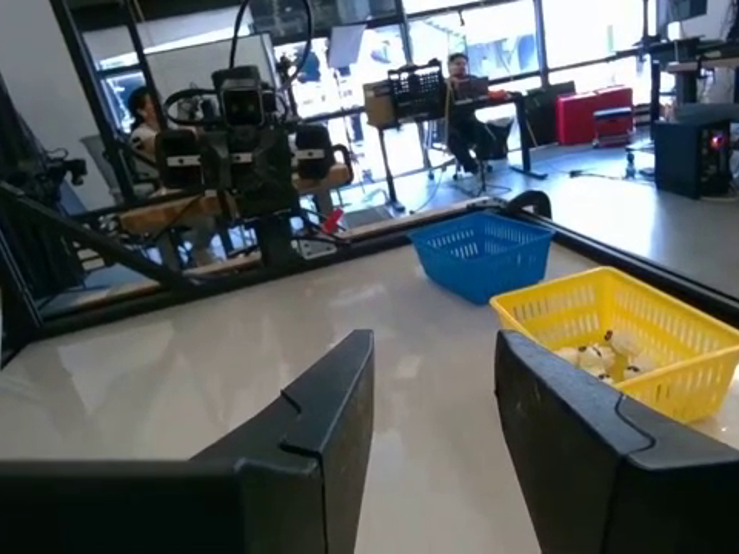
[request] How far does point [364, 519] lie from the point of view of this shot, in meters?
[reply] 0.291 meters
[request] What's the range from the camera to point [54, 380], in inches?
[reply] 22.5 inches
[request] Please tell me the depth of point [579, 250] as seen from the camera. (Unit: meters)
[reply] 0.637 meters
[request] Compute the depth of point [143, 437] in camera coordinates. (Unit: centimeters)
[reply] 42.0 centimeters
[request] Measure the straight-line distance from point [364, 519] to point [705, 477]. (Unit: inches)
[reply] 10.9 inches
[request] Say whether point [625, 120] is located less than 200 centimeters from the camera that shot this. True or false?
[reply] false
